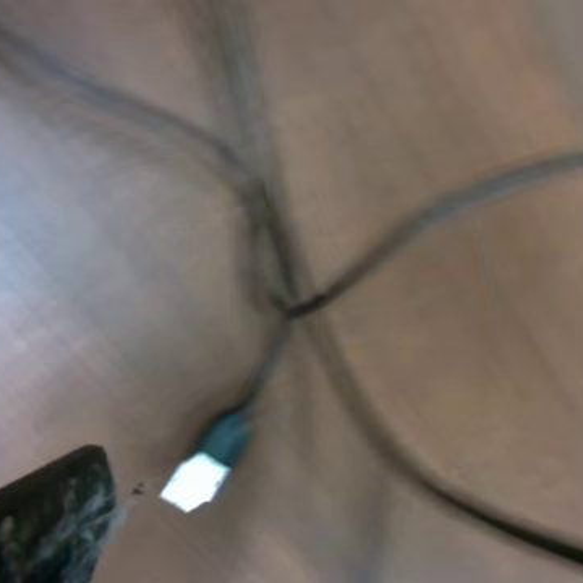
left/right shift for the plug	left 5.7 cm
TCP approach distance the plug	6.3 cm
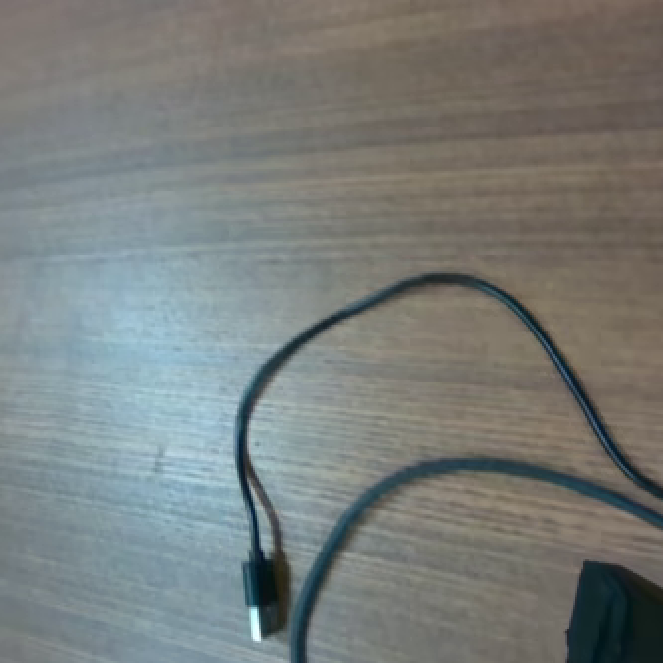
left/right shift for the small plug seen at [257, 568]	left 0.8 cm
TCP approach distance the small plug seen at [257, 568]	12.2 cm
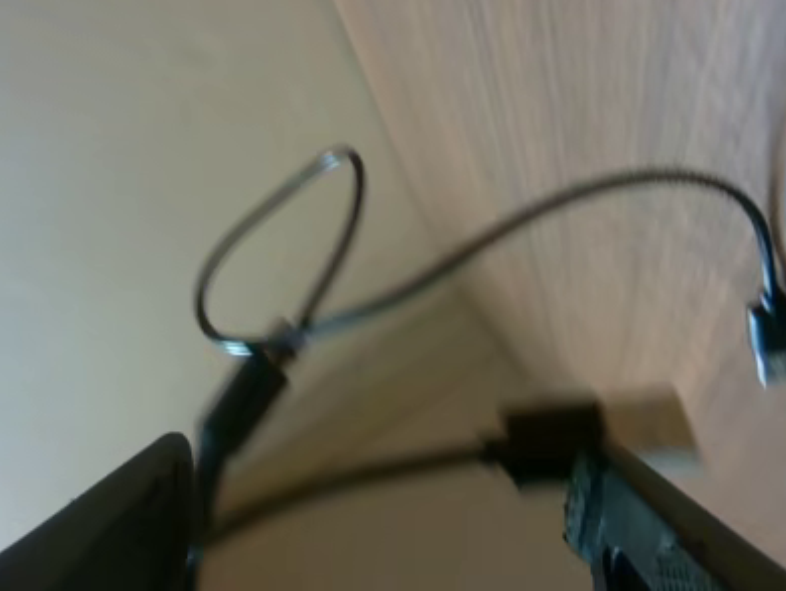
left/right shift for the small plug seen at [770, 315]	right 12.2 cm
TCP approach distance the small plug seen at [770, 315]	10.8 cm
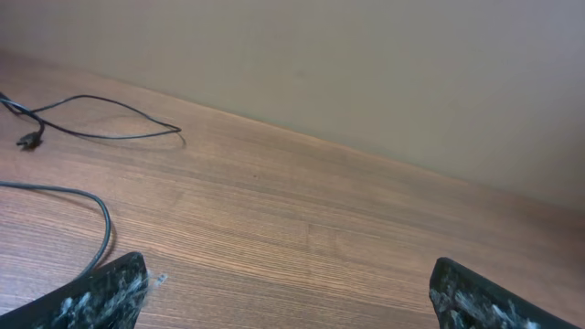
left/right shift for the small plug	left 31.8 cm
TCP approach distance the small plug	25.9 cm
